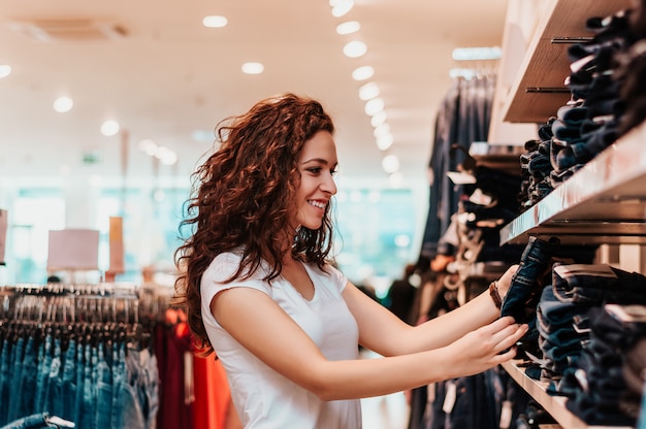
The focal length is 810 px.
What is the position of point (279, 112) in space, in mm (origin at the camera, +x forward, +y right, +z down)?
(2188, -118, -273)

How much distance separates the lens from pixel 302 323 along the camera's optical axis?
2.05 metres

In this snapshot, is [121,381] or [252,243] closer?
[252,243]

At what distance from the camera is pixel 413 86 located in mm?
8133

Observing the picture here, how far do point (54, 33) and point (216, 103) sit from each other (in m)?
3.15

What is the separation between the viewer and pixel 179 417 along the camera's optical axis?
3580mm

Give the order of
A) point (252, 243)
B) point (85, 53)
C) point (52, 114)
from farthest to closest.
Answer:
1. point (52, 114)
2. point (85, 53)
3. point (252, 243)

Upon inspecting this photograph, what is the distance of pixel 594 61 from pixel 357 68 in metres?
6.43

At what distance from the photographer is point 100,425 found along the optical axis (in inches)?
119

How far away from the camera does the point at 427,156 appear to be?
12.4m

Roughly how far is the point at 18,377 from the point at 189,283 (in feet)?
4.17

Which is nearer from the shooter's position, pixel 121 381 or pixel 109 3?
pixel 121 381

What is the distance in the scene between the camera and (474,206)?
2908 millimetres

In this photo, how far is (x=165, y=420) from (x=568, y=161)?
261 cm

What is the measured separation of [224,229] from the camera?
2.14m

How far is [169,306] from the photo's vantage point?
3.67m

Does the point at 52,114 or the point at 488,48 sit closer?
the point at 488,48

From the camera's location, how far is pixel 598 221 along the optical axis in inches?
58.9

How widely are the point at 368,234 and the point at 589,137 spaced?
17226 mm

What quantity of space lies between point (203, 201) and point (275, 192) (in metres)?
0.24

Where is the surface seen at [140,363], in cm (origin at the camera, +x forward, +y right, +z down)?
(325, -73, 59)

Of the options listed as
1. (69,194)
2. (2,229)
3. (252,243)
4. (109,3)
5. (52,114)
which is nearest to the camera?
(252,243)

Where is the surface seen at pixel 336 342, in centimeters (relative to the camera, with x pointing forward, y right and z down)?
(213, 4, 34)
